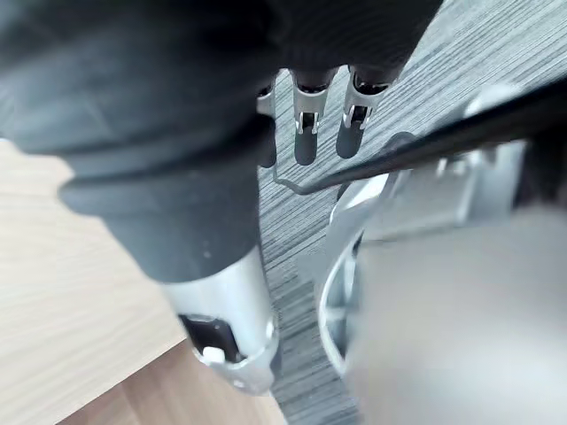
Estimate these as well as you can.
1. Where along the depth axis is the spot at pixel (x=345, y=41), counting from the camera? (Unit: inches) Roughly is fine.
approximately 3 inches
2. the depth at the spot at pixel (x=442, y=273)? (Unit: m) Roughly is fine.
approximately 0.07 metres
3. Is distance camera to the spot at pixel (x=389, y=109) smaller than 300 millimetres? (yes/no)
no
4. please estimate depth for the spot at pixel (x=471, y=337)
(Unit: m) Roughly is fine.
approximately 0.06 metres
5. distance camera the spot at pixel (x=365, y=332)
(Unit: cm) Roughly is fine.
approximately 9 centimetres
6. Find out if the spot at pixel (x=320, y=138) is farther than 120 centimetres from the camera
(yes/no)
no
